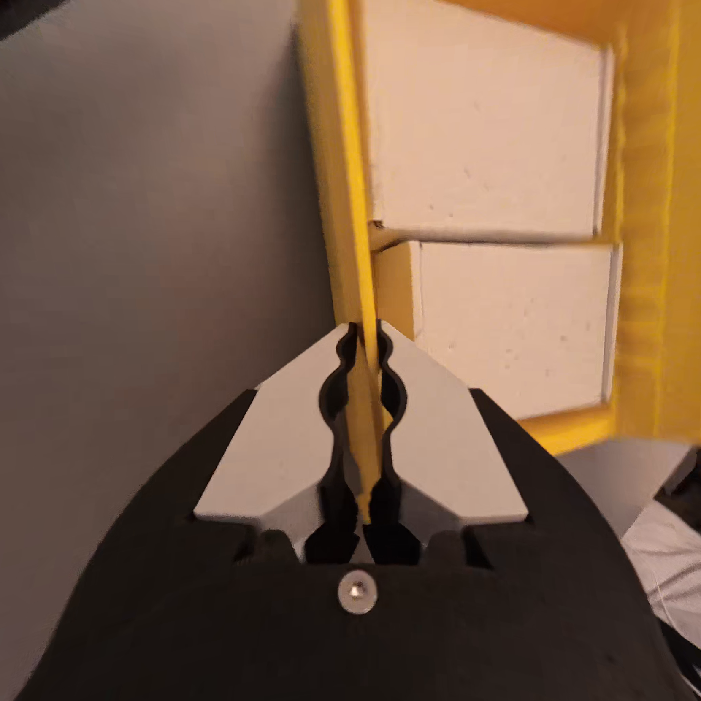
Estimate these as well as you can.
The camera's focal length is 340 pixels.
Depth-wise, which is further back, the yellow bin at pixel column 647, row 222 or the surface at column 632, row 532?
the surface at column 632, row 532
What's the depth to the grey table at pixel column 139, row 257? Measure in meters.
0.188 m
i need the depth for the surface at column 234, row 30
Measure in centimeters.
18.8 cm
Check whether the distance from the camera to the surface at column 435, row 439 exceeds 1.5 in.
yes
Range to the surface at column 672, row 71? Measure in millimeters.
185 mm
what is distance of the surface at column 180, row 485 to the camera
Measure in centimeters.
7.2 cm
